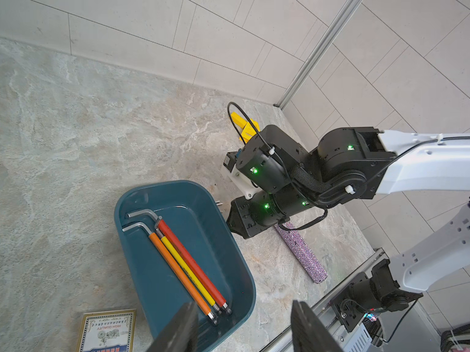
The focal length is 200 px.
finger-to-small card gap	25.2 cm
